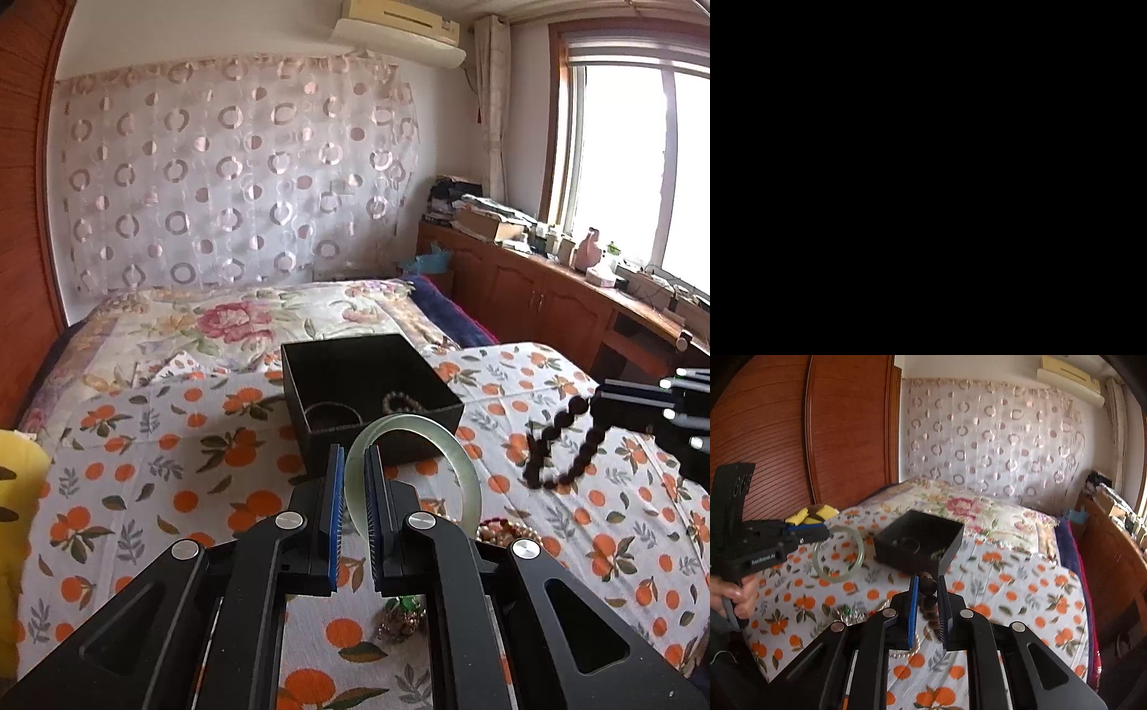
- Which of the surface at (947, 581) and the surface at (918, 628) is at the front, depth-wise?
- The surface at (918, 628).
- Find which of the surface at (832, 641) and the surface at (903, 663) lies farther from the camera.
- The surface at (903, 663).
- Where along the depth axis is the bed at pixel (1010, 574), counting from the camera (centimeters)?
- 29 cm.
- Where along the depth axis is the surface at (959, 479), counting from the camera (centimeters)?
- 207 cm.
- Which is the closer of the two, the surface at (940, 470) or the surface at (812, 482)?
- The surface at (812, 482).
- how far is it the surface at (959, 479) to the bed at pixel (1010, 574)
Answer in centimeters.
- 198 cm.
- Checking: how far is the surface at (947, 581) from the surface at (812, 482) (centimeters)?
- 92 cm.
